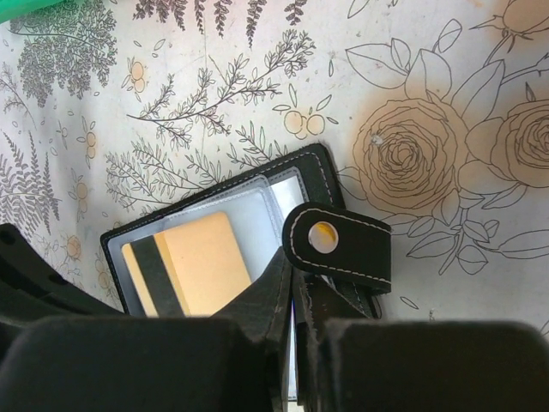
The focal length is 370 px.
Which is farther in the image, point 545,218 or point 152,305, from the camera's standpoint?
point 152,305

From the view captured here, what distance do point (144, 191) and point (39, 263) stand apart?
63 mm

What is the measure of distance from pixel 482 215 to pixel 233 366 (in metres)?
0.109

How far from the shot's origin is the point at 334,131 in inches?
5.66

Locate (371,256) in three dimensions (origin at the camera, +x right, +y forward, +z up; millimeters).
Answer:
(33, 125, -17)

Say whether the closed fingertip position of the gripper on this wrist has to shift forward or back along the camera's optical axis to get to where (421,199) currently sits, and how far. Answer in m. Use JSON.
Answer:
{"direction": "back", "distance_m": 0.022}

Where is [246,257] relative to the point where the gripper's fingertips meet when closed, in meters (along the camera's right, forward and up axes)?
(-0.020, 0.017, -0.003)

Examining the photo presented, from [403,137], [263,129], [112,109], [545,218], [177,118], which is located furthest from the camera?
[112,109]

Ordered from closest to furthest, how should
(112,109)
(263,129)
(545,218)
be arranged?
(545,218) < (263,129) < (112,109)

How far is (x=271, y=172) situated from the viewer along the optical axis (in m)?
0.157

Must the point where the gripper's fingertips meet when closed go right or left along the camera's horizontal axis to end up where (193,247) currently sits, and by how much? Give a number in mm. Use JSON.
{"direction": "left", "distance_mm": 47}

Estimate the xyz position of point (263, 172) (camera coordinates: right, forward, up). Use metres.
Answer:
(-0.004, 0.160, 0.014)

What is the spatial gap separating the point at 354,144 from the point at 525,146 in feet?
0.183

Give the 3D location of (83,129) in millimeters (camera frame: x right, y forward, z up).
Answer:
(-122, 244, 49)

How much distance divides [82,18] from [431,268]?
0.242 meters

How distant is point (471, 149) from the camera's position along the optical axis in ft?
0.383

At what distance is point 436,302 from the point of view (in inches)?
5.05

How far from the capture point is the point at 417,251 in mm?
130

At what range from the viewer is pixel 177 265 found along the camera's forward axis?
18.9cm

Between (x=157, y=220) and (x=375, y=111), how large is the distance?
0.129 meters

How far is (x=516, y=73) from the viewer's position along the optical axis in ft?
0.351

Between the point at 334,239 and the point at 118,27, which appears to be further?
the point at 118,27

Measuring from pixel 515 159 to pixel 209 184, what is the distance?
130 millimetres

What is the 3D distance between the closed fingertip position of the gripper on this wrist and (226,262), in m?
0.038

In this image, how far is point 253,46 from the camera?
0.161 m

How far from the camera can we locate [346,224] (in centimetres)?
12.1

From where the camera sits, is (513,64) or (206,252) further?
(206,252)
